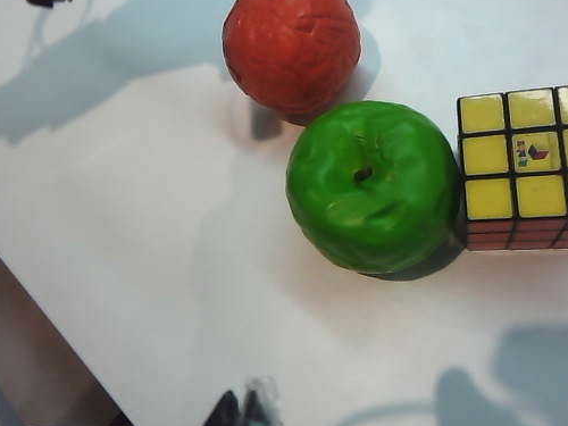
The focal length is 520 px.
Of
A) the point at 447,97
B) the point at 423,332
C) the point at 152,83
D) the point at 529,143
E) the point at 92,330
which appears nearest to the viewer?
the point at 529,143

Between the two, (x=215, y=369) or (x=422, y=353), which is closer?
(x=422, y=353)

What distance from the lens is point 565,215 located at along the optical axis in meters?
0.197

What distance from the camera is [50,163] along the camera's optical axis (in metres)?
0.363

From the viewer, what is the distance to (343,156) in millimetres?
223

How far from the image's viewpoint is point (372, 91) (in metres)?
0.299

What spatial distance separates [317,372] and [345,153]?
11.7 centimetres

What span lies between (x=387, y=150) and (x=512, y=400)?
129mm

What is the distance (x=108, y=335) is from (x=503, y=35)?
285mm

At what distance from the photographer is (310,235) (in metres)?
0.235

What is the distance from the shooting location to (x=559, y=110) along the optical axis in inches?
8.16

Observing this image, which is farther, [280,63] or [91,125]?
[91,125]

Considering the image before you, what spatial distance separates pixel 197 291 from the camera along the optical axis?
0.302m

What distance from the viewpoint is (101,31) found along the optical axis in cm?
38.1

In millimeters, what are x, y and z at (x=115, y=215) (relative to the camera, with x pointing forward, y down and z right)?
(334, 1, -108)

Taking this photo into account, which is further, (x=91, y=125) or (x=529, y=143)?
(x=91, y=125)

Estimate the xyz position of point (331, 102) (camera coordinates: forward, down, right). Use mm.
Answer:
(305, -66, 28)

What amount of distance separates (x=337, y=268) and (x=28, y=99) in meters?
0.269

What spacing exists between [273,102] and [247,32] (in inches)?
1.55

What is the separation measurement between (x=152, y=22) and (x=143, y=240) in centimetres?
16.0

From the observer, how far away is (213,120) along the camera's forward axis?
0.329 meters

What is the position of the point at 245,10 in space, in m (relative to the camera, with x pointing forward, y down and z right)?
(0.259, -0.102, -0.019)

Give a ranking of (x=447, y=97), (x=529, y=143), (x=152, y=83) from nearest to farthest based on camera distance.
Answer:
(x=529, y=143), (x=447, y=97), (x=152, y=83)
